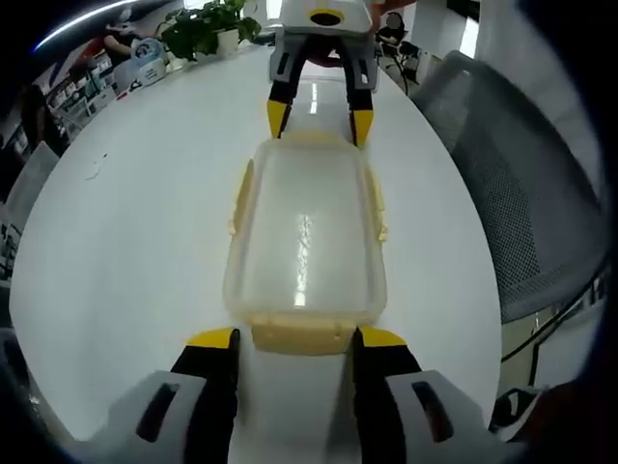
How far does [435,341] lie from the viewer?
11.6 centimetres

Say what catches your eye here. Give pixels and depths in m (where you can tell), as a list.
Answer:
- white table [145,242]: 0.149 m
- potted plant [208,27]
- container [305,237]: 0.149 m
- grey mesh chair [521,193]

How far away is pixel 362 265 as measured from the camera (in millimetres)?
139

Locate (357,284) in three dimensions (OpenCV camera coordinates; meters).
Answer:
(0.036, 0.034, 0.133)

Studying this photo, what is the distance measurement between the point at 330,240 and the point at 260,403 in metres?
0.13

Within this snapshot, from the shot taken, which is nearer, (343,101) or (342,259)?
(342,259)

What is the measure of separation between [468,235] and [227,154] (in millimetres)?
272

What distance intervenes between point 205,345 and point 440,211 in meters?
0.22

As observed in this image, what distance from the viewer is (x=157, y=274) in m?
0.14

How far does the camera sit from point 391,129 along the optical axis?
0.24 metres

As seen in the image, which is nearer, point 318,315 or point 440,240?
point 318,315

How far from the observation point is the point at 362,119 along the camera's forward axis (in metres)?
0.18

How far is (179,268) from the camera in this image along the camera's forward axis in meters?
0.14

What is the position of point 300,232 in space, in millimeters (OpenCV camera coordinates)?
(-3, -1, 150)

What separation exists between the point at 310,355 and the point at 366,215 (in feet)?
0.36

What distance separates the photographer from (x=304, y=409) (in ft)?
0.32

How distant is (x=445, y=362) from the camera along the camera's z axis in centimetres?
10.6

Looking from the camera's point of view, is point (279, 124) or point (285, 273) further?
point (279, 124)
